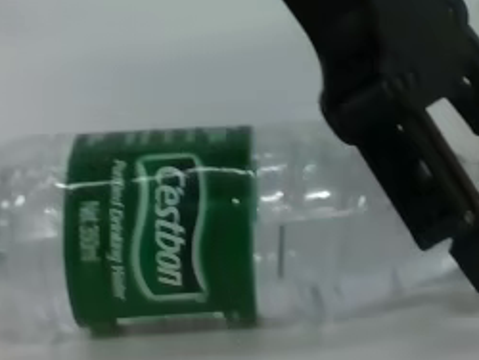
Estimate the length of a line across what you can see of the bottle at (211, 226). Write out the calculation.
Actual span ≈ 5.6 cm
Edges: (204, 132), (218, 321)
Apparent span = sqrt((218 - 204)^2 + (321 - 132)^2) = 190 px
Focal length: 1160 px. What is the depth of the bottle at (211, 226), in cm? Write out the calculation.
Distance = focal length * actual span / apparent span = 1160 * 5.6 / 190 = 34.2 cm
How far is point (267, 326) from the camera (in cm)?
36.0
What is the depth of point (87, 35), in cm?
62.5
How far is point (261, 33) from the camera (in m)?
0.621
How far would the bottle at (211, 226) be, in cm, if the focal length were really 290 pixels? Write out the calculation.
Distance = focal length * actual span / apparent span = 290 * 5.6 / 190 = 8.5 cm
